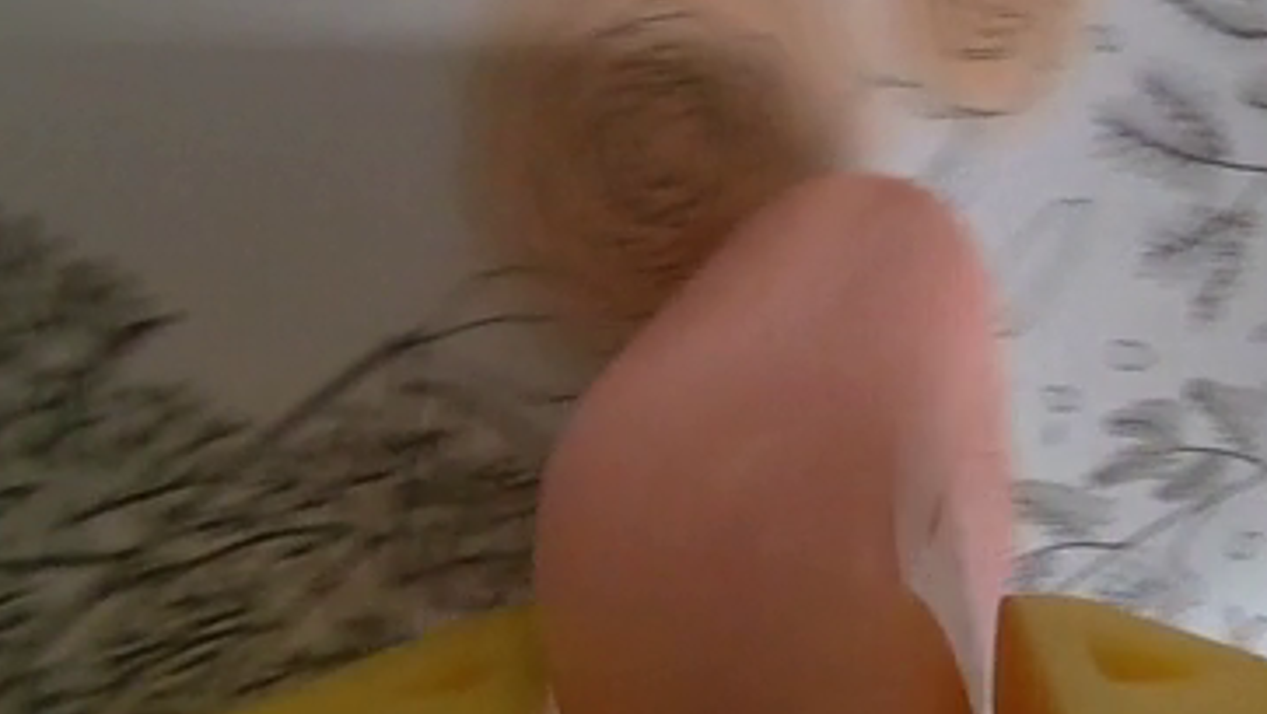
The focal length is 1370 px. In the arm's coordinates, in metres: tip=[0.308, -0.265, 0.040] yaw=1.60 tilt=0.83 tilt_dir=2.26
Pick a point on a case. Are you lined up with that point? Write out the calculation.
Case: pixel (764, 512)
Spot straight below the gripper: (797, 658)
Error right in the image ≈ -0.012 m
Error up in the image ≈ 0.013 m
Image right, in the arm's axes = (cos(yaw), sin(yaw)) = (cos(1.60), sin(1.60)) = (-0.029, 1.000)
Image up, in the arm's axes = (-sin(yaw), cos(yaw)) = (-1.000, -0.029)
Move = error right × image right + error up × image up = -0.012 × (-0.029, 1.000) + 0.013 × (-1.000, -0.029) = (-0.013, -0.012) m
New position = tip + move = (0.308, -0.265) + (-0.013, -0.012) = (0.295, -0.277) m
Distance to move = √((-0.013)² + (-0.012)²) = 0.018 m
Lined up (within 0.02 m)? 0.018 < 0.02, so yes
